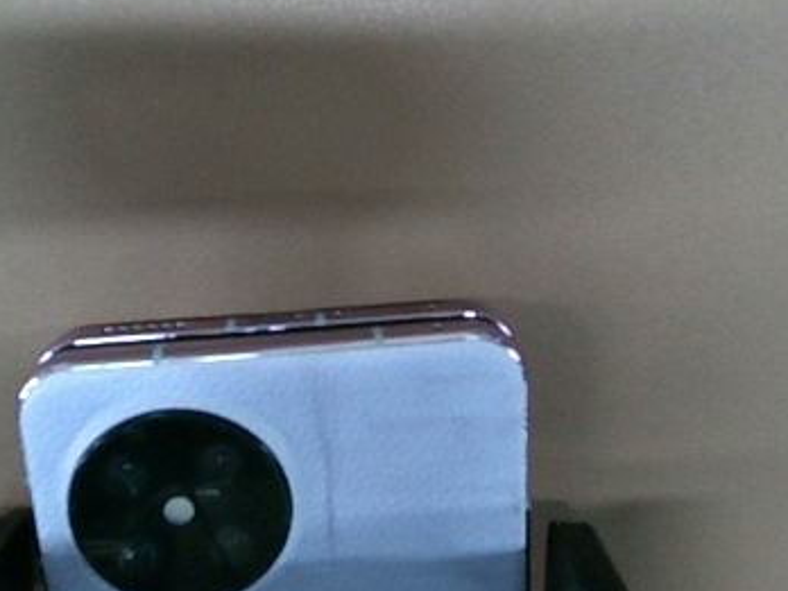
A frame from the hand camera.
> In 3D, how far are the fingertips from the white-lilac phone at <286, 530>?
I'd put it at 3.7 cm.
